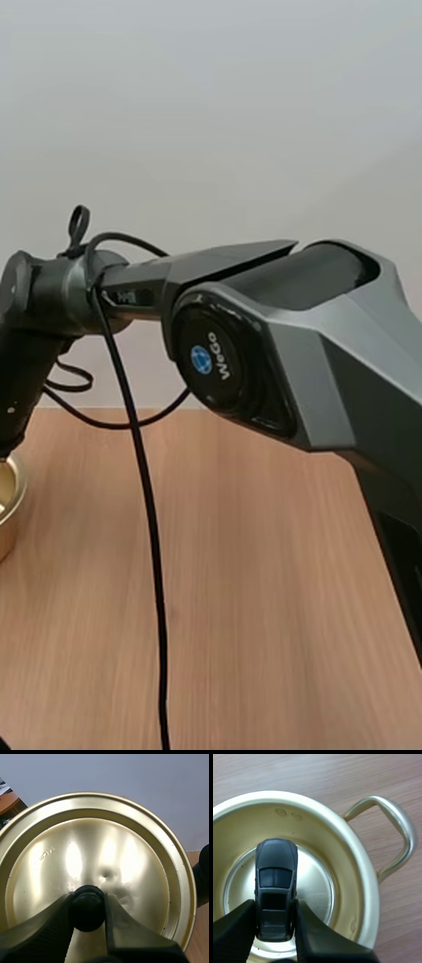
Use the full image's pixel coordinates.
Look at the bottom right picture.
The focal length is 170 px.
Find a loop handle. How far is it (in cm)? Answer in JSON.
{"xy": [397, 837], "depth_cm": 18.2}
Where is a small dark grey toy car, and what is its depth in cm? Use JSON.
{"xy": [276, 884], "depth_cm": 9.7}
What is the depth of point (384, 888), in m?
0.172
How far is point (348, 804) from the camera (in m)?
0.199
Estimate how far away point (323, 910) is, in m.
0.165
